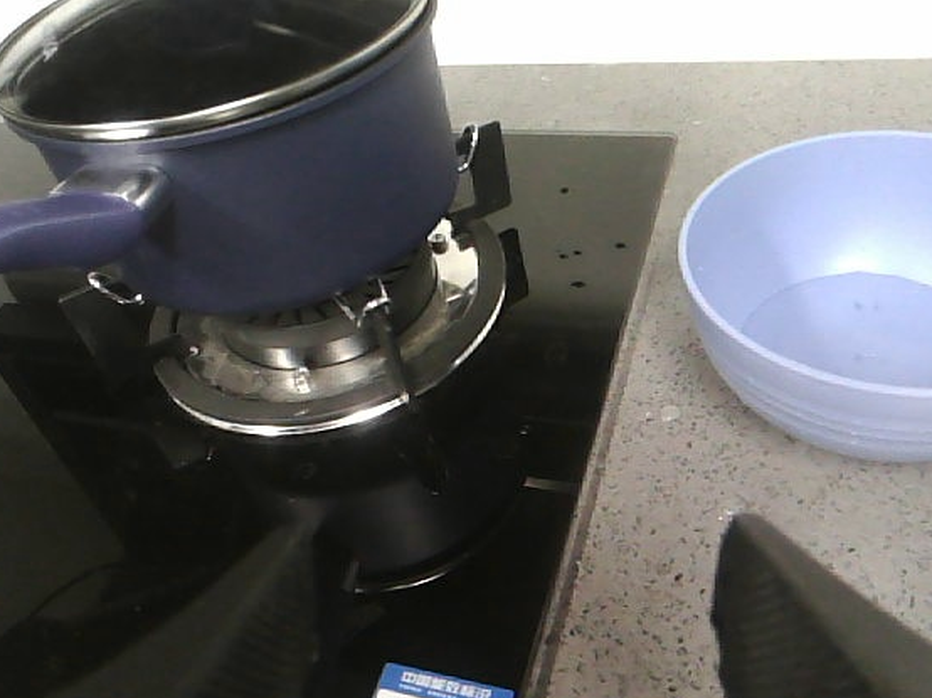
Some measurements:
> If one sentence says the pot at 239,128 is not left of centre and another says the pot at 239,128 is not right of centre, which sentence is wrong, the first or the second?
the first
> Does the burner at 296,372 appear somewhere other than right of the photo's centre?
yes
